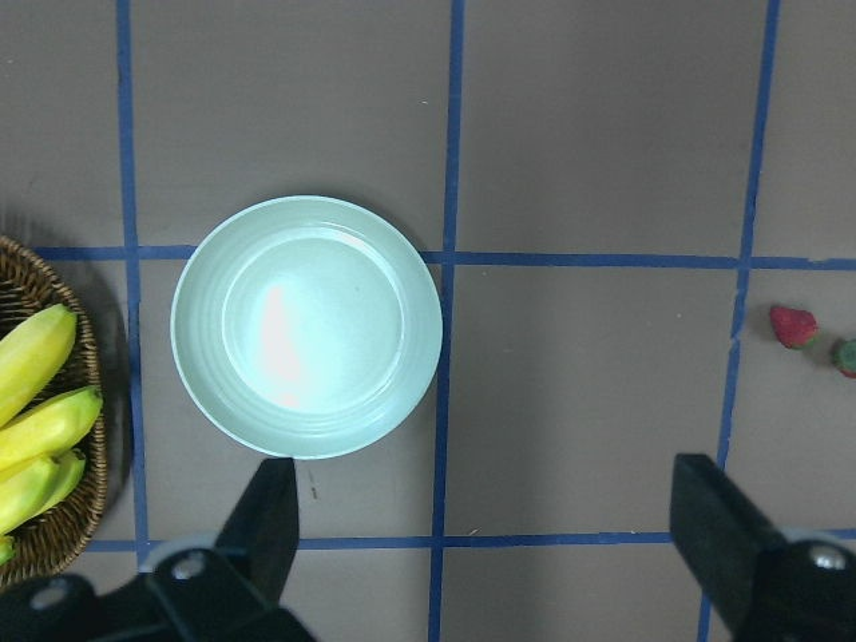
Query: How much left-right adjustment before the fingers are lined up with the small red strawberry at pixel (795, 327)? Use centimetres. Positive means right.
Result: +26.6
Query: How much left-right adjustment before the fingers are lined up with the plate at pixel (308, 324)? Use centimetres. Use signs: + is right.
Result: -11.9
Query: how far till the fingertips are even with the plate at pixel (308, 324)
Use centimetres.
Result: 32.1
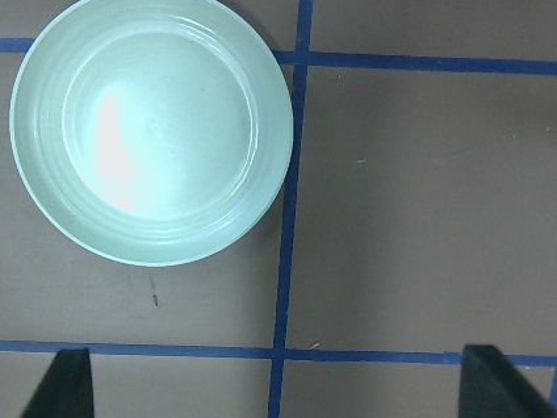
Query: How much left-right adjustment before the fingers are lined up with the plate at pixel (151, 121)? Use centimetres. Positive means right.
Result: -7.6
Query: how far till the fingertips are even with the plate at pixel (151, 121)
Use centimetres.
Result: 30.0
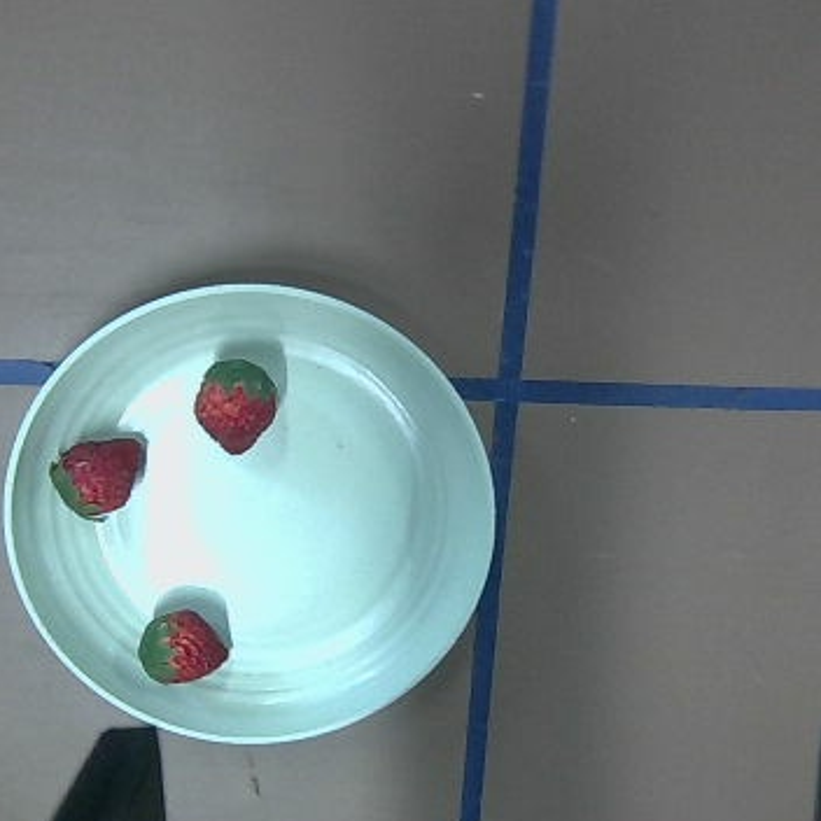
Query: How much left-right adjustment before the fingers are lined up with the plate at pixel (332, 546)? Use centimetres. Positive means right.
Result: -5.2
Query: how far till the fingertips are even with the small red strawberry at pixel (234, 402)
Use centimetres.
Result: 26.3
